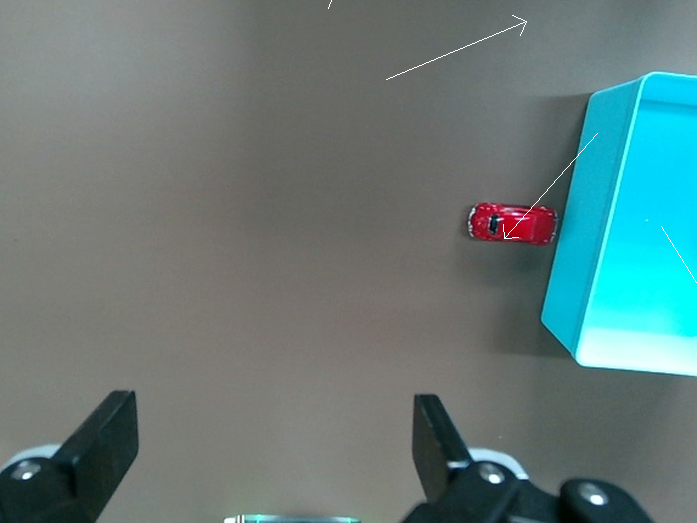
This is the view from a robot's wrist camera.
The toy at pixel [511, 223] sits 22 in from the camera.
